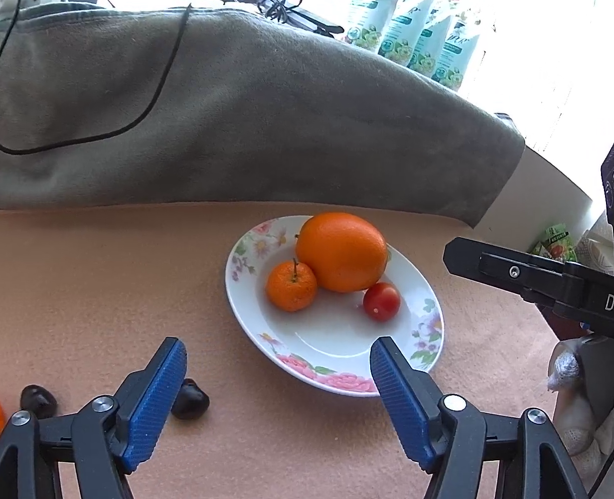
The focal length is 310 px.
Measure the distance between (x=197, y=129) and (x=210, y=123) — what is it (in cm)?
1.1

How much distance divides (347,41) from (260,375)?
0.475 metres

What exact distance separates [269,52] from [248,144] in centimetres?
8.3

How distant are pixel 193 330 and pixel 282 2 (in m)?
0.362

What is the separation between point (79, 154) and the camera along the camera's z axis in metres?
0.201

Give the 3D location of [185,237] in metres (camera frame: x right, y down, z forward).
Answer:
(-0.107, -0.011, 0.259)

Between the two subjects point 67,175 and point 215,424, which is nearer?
point 215,424

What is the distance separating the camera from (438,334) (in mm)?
224

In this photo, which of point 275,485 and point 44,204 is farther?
point 44,204

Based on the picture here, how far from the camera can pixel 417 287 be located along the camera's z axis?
0.269 metres

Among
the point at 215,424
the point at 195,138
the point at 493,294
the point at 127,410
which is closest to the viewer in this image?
the point at 127,410

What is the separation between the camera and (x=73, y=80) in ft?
0.526

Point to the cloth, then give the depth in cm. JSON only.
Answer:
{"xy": [58, 288], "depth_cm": 17.9}

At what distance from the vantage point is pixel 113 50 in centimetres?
16.3

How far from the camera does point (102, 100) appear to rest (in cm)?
18.5

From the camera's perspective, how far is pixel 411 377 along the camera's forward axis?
0.087 meters

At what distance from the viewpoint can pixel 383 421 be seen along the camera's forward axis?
18.6 centimetres

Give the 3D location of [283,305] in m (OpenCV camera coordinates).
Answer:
(-0.017, 0.041, 0.221)
